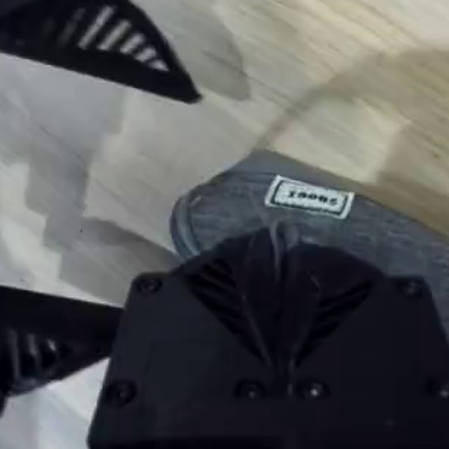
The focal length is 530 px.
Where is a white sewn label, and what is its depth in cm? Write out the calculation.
Pixel: (308, 197)
Edges: (267, 189), (351, 205)
Size in pixels = √((351 - 267)² + (205 - 189)²) = 86 px
Real size ≈ 3.4 cm
Depth = focal length × real size / size in pixels = 530 × 3.4 / 86 = 21.0 cm
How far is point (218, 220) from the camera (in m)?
0.210
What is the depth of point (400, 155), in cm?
26.3
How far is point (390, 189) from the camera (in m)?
0.266
